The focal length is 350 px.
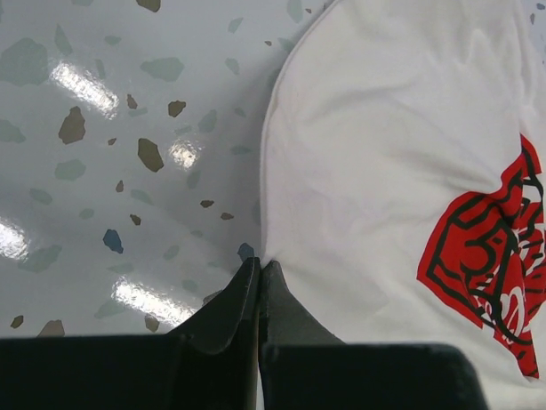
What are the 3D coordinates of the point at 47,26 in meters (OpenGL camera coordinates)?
(-0.118, 0.093, -0.183)

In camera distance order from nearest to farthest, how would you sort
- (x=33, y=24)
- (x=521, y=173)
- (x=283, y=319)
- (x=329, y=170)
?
(x=283, y=319) → (x=33, y=24) → (x=329, y=170) → (x=521, y=173)

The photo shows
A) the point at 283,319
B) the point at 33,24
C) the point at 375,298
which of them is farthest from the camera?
the point at 375,298

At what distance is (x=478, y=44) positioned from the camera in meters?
0.312

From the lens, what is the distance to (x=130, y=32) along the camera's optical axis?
7.87 inches

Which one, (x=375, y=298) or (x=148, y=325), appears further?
(x=375, y=298)

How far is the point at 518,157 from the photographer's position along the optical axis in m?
0.351

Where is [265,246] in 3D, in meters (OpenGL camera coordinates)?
(-0.005, -0.029, -0.239)

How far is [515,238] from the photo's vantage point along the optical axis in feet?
1.184

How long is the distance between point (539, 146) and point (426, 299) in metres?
0.219

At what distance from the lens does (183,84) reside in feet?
0.708

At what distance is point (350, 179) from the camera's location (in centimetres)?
26.6

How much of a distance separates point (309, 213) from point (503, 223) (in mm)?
236

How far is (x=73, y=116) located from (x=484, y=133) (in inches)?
13.44

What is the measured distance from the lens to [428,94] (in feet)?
0.961

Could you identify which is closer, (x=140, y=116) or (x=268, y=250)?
(x=140, y=116)

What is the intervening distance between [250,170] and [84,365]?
213 mm

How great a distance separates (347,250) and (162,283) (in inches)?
5.39

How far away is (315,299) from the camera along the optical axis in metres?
0.254

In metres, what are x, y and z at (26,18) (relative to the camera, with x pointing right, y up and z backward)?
(-0.126, 0.095, -0.179)

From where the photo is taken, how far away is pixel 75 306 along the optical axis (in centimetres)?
20.2

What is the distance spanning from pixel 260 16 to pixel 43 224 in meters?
0.185
